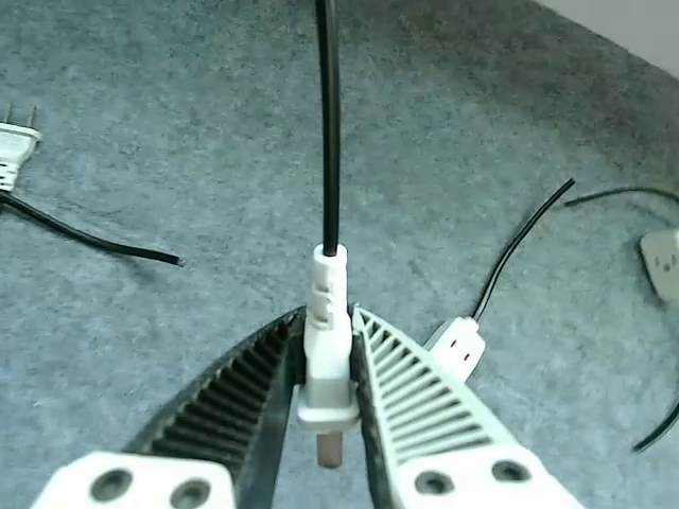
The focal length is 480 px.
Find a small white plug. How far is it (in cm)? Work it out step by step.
Pixel: (458, 347)
Edge pixels: (439, 328), (477, 360)
Size in pixels = √((477 − 439)² + (360 − 328)²) = 50 px
Real size ≈ 3.2 cm
Depth = focal length × real size ÷ size in pixels = 480 × 3.2 ÷ 50 = 30.7 cm
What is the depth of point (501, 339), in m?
0.334
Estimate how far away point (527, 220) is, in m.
0.358
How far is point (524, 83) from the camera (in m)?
0.381
